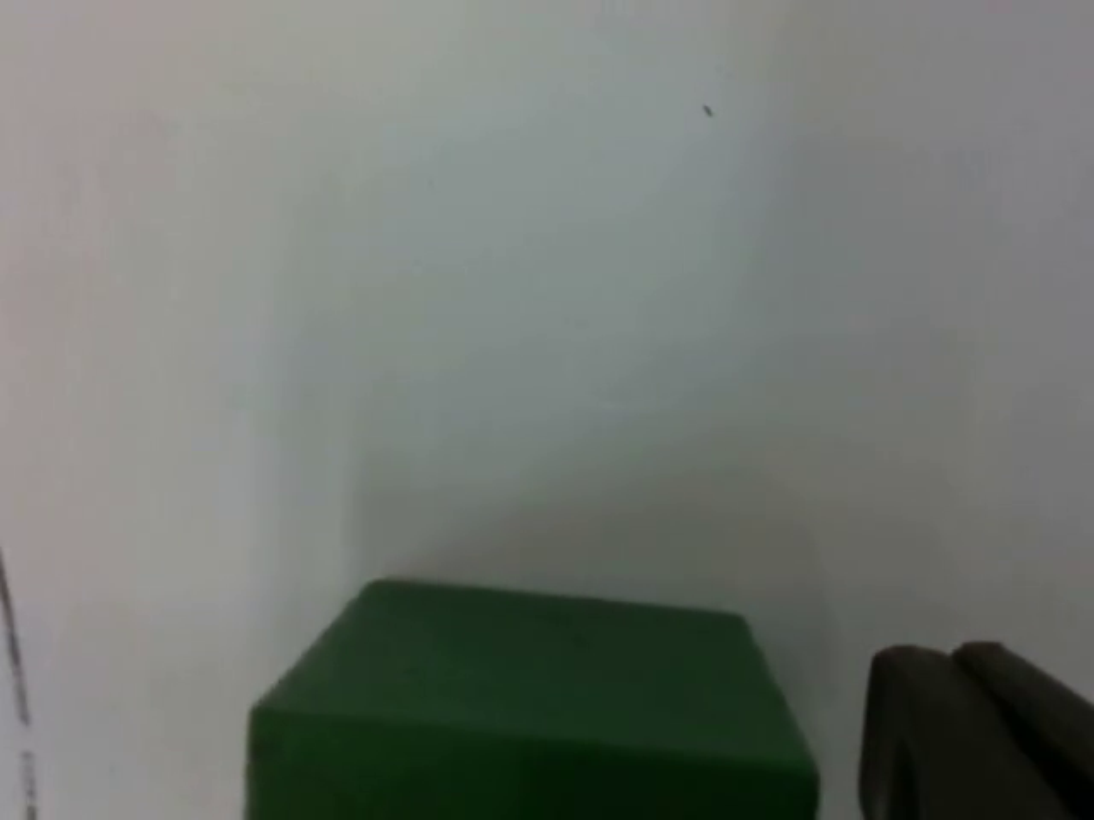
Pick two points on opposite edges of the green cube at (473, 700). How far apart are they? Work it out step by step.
True span ~ 5.3 cm
Endpoints: (260, 700), (783, 700)
Span in pixels = 783 - 260 = 523 px
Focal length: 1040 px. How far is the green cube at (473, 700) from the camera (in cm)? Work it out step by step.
Depth = focal length * true span / span in pixels = 1040 * 5.3 / 523 = 10.5 cm
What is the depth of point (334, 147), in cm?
14.3
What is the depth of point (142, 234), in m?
0.145
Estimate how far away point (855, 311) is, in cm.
13.9
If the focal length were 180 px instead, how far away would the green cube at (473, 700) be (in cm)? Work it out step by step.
Depth = focal length * true span / span in pixels = 180 * 5.3 / 523 = 1.8 cm
